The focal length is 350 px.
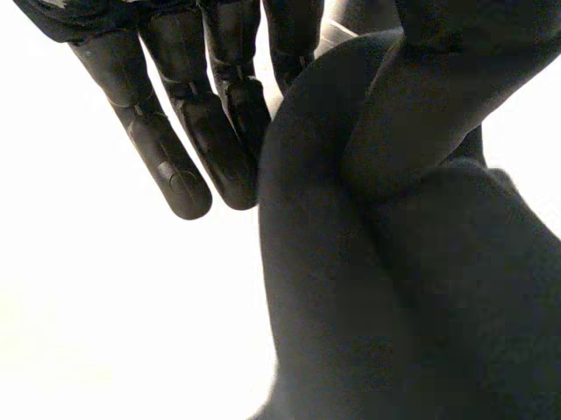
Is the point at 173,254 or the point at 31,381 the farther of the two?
the point at 173,254

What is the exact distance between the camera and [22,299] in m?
0.58

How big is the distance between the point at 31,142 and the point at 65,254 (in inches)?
9.44

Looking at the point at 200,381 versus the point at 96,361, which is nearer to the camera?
the point at 200,381

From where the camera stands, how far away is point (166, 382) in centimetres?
63.7

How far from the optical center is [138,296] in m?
0.69

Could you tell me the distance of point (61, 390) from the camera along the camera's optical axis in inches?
22.53

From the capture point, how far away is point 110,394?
60.8cm

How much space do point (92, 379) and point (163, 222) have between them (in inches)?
13.04

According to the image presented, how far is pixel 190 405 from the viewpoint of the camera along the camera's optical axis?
1.573ft

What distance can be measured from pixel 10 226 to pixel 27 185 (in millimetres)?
84

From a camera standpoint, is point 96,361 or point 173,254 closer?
point 96,361

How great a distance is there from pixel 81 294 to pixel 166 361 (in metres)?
0.21

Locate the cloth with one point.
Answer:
[394, 290]

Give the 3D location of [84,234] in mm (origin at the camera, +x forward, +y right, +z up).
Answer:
(676, -389, -42)

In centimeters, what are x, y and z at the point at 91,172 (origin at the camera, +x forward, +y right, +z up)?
(72.5, -40.3, 8.5)

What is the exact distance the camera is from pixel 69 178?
696 millimetres

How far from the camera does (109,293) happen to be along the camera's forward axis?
2.176 feet
